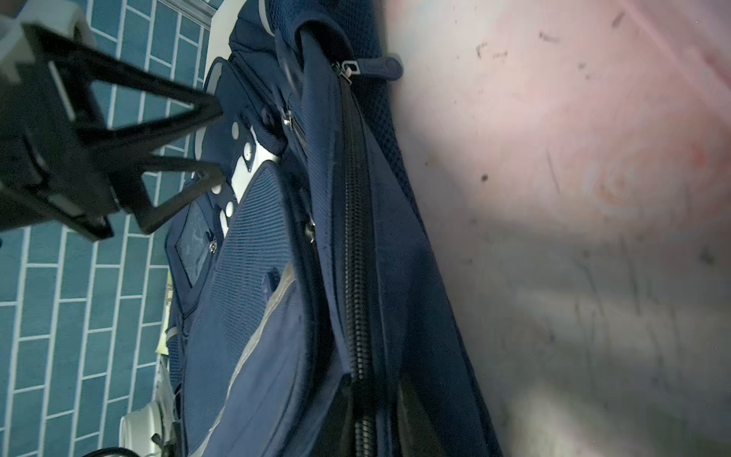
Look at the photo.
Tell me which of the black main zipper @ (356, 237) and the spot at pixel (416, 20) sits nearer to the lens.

the black main zipper @ (356, 237)

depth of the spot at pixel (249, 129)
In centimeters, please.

around 23.3 centimeters

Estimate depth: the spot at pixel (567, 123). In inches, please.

around 4.1 inches

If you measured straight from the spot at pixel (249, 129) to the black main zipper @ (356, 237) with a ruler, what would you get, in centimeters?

around 19.0 centimeters

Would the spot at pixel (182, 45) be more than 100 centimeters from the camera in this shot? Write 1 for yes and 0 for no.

0

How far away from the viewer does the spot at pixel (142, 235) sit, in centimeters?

around 56.0 centimeters

